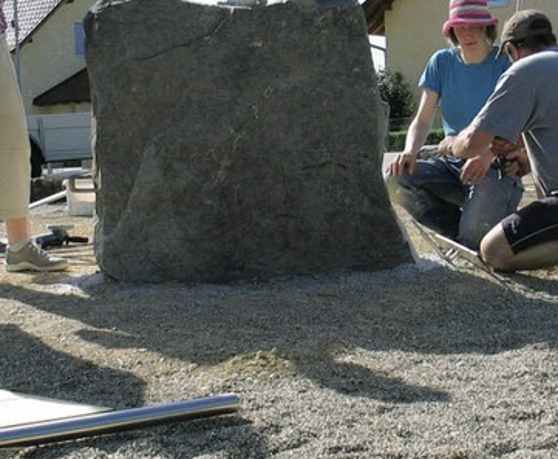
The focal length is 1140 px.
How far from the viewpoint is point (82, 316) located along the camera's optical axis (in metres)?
3.99

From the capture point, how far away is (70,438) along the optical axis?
2.45m

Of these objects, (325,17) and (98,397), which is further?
(325,17)

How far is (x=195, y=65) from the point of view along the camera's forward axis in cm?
463

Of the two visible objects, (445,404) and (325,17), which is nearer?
(445,404)

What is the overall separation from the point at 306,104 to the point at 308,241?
1.86 ft

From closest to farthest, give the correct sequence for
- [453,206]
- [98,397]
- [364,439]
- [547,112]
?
[364,439]
[98,397]
[547,112]
[453,206]

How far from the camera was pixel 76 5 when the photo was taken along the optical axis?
111ft

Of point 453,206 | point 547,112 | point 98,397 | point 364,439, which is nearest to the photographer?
point 364,439

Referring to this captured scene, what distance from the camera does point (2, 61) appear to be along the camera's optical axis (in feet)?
15.2

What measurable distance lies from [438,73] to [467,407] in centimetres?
282

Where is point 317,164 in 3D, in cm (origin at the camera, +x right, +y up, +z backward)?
(16, 27, -466)

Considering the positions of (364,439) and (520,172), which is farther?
(520,172)

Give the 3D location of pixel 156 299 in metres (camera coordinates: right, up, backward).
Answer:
(-0.46, -0.26, -4.28)

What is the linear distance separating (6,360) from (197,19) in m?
1.91

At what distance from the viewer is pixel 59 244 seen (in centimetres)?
633

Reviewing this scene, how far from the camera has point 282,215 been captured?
15.3 feet

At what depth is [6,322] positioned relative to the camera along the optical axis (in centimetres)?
386

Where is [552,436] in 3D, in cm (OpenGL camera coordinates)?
(56, -42, -237)

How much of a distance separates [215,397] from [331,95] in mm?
2324

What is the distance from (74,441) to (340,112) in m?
2.51

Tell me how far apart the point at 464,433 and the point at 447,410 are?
20 cm

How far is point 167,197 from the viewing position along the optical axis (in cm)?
460
